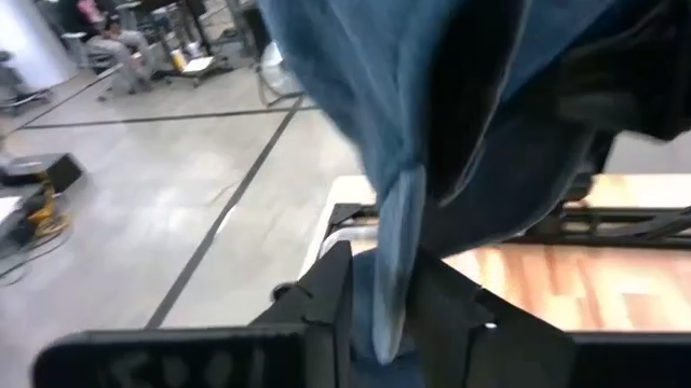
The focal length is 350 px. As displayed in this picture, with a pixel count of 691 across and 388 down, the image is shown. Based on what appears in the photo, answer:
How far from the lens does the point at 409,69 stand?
8.1 cm

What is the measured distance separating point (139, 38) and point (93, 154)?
161.0 centimetres

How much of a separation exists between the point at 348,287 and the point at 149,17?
4760 millimetres

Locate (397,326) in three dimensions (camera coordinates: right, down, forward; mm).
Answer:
(14, 36, 98)

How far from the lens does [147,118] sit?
355.5cm

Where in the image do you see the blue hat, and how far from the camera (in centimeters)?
[391, 248], 9.1 centimeters

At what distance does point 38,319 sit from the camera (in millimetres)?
1818

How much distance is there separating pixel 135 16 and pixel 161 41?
1.309ft

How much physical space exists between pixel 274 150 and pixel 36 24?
443.4 centimetres

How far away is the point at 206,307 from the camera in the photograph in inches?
65.83

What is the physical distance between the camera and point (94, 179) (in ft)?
9.30

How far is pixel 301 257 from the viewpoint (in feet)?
5.90

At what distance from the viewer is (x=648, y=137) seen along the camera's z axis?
0.500ft

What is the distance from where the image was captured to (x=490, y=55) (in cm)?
8.3

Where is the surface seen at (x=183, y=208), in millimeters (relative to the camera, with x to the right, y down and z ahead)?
(-1099, 75, 2313)

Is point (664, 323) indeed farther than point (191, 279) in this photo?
No

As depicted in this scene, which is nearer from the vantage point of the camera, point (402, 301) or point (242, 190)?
point (402, 301)

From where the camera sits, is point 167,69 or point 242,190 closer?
point 242,190
